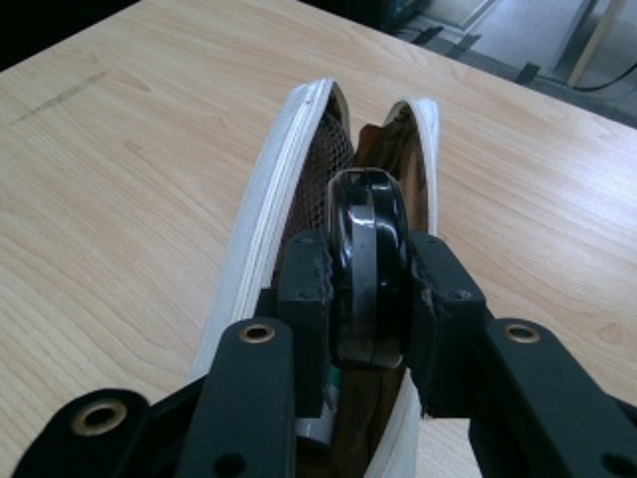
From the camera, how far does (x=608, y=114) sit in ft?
4.235

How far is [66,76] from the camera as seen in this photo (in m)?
0.381

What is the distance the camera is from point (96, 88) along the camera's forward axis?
1.216ft

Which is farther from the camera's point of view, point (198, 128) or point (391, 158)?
point (198, 128)

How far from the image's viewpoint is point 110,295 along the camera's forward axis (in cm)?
25.7

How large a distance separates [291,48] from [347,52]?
0.052m

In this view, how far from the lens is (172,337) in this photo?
0.241 meters

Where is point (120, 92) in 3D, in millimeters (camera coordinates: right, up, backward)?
(-167, 124, -367)

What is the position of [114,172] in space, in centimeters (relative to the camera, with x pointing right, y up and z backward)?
(-14.7, 4.8, -31.4)

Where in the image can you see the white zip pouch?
(305, 198)

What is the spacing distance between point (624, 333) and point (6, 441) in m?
0.327

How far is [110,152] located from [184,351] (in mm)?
176

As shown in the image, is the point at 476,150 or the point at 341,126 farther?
the point at 476,150

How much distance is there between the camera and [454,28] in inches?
62.50

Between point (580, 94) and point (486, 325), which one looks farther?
point (580, 94)

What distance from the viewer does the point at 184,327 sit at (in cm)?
24.4

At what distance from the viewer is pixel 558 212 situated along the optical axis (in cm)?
28.9

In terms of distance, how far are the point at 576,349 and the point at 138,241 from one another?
26.7 centimetres
